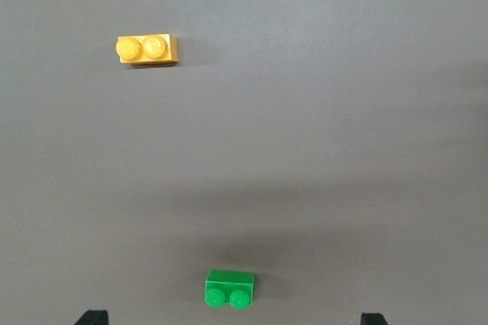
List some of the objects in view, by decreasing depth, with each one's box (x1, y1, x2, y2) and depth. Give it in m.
green toy brick: [204, 270, 255, 311]; 0.553 m
yellow toy brick: [115, 34, 178, 65]; 0.499 m

